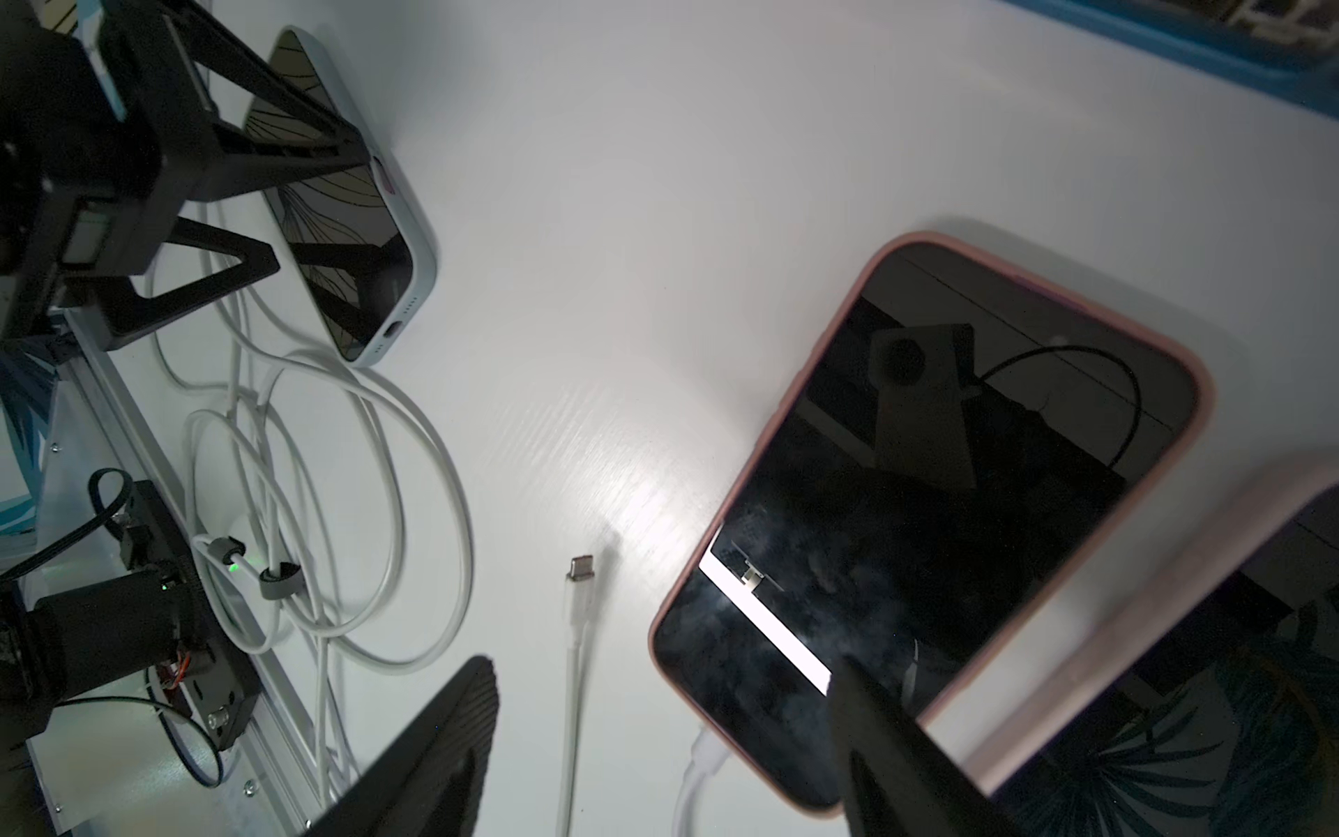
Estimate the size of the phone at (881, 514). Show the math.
True size ≈ 14.9 cm
Edges: (700, 714), (1079, 298)
Size in pixels = sqrt((1079 - 700)^2 + (714 - 298)^2) = 563 px
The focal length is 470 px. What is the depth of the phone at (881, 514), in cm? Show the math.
Depth = focal length * true size / size in pixels = 470 * 14.9 / 563 = 12.4 cm
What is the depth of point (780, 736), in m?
0.143
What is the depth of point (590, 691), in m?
0.186
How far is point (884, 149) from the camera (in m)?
0.126
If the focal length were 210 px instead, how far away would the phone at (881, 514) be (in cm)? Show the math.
Depth = focal length * true size / size in pixels = 210 * 14.9 / 563 = 5.6 cm
